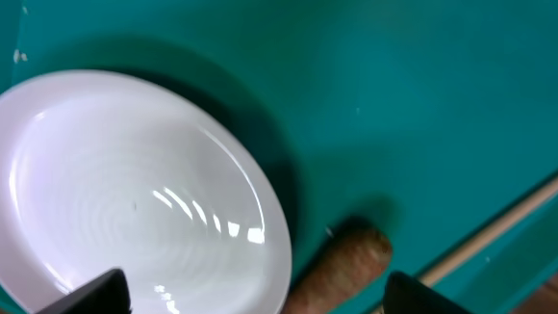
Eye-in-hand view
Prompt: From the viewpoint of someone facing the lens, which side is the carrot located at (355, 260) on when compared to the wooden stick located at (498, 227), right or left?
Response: right

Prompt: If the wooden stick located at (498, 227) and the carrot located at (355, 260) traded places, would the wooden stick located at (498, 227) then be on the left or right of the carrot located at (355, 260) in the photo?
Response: left

